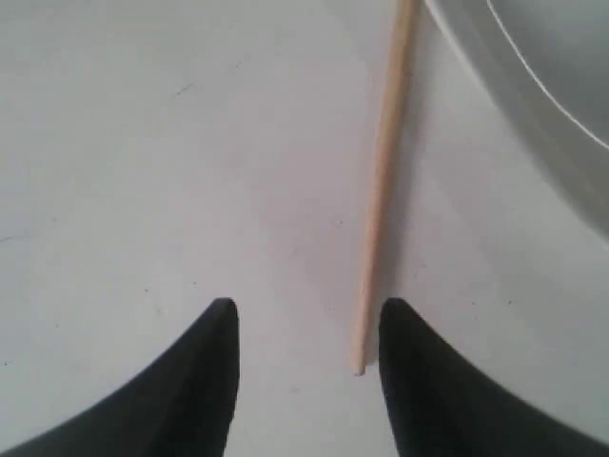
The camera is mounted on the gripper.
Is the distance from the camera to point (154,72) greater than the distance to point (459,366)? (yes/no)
yes
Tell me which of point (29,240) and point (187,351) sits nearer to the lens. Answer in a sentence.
Comparing how far point (29,240) and point (187,351) are from the camera, the nearer is point (187,351).
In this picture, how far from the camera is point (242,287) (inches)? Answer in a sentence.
The distance from the camera to point (242,287) is 7 inches.
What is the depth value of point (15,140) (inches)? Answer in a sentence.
From where the picture was taken, point (15,140) is about 7 inches away.
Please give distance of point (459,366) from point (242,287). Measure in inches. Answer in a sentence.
The direct distance between point (459,366) and point (242,287) works out to 4 inches.
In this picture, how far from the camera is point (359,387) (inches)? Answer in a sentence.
Point (359,387) appears at a camera distance of 7 inches.
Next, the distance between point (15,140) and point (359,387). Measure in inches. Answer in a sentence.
From point (15,140) to point (359,387) it is 6 inches.
